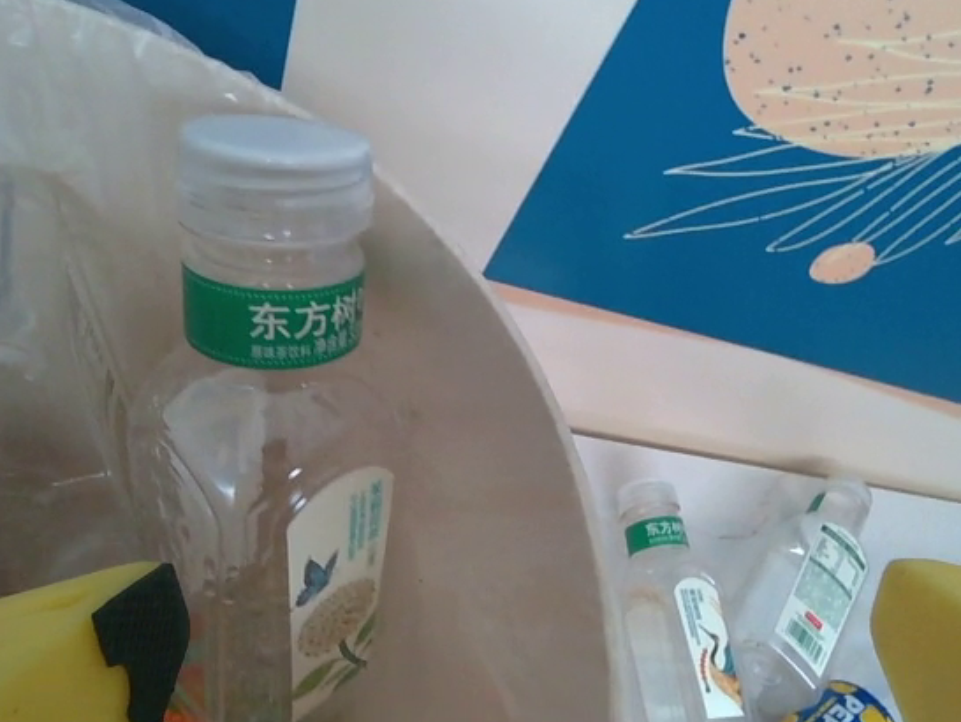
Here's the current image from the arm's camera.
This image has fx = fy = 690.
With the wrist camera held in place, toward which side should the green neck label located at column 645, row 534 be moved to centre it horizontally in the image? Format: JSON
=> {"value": "left"}
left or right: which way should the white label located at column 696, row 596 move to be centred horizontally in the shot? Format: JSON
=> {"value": "left"}
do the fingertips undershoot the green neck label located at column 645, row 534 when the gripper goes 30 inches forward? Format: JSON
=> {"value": false}
